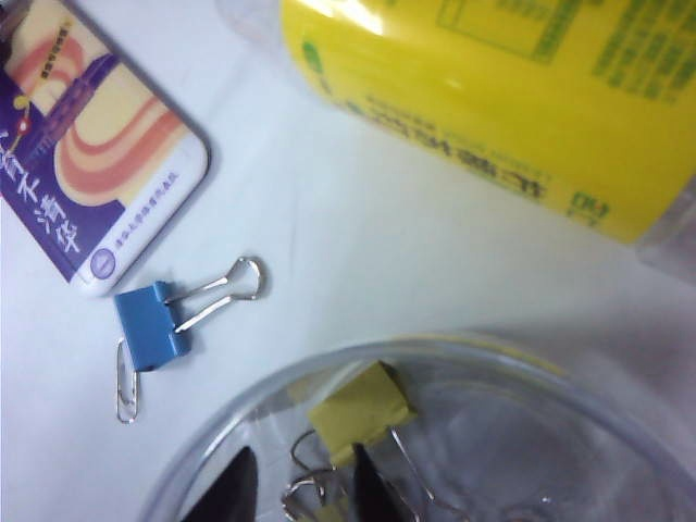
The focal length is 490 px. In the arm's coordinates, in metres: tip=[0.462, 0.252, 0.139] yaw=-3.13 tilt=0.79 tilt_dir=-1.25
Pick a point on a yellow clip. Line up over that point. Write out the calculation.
Yellow clip: at (359, 411)
Going straight down, the gripper lands at: (360, 428)
Offset right in the picture ≈ 0.000 m
Offset up in the picture ≈ 0.004 m
Picture right, in the arm's axes = (cos(yaw), sin(yaw)) = (cos(-3.13), sin(-3.13)) = (-1.000, -0.012)
Picture up, in the arm's axes = (-sin(yaw), cos(yaw)) = (0.012, -1.000)
Move = offset right × picture right + offset up × picture up = 0.000 × (-1.000, -0.012) + 0.004 × (0.012, -1.000) = (0.000, -0.004) m
Target = tip + move = (0.462, 0.252) + (0.000, -0.004) = (0.462, 0.248) m
Length of the move = √(0.000² + (-0.004)²) = 0.004 m
Lined up to begin with (within 0.02 m)? 0.004 < 0.02, so yes
